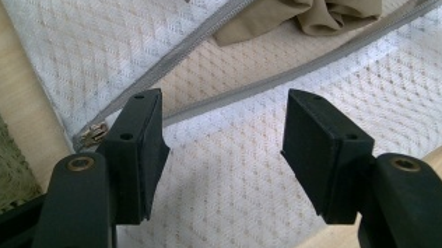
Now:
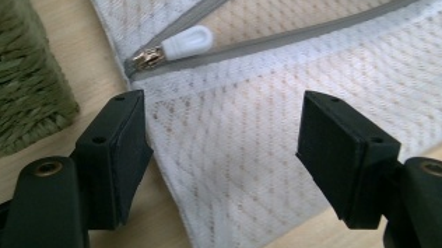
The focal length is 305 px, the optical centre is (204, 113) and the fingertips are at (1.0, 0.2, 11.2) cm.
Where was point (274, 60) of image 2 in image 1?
[221, 119]
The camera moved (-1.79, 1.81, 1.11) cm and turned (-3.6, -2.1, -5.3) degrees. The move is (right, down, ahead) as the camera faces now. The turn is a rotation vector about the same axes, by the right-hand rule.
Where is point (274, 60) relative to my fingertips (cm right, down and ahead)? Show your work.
Match in image 1: (221, 119)
Lens distortion: small
With the camera's turn undone = (221, 119) rotated by (3.6, 2.1, 5.3) degrees = (233, 102)
Disparity in y = 102 - 60 = 42 px
Pixels from centre = 102 - 113 = -11 px
Depth = (focal length × move down - pixels from centre × move ahead) / disparity = (305 × 1.81 - (-11) × 1.11) / 42 = (552.05 - (-12.21)) / 42 = 564.26 / 42 = 13.4 cm
Right of the camera = (x - centre x) × depth / focal length = (274 - 204) × 13.4 / 305 = 3.1 cm
Down from the camera = (y - centre y) × depth / focal length = (60 - 113) × 13.4 / 305 = -2.3 cm
Offset = (right, down, depth) - fingertips = (3.1, -2.3, 13.4) - (1.0, 0.2, 11.2) = (2.1, -2.5, 2.2) cm
Would closing now pinch that exact spot? no
